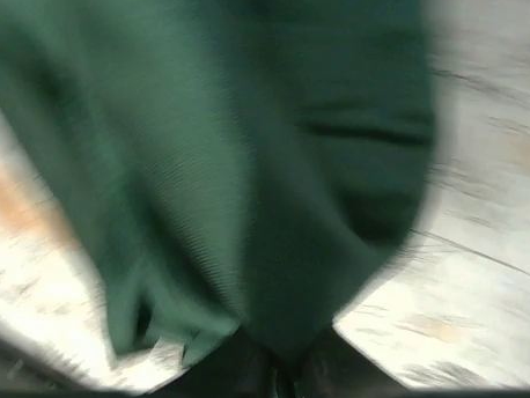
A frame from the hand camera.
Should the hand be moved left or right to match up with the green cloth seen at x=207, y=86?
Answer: left
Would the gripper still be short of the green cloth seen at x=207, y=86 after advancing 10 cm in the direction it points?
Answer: no
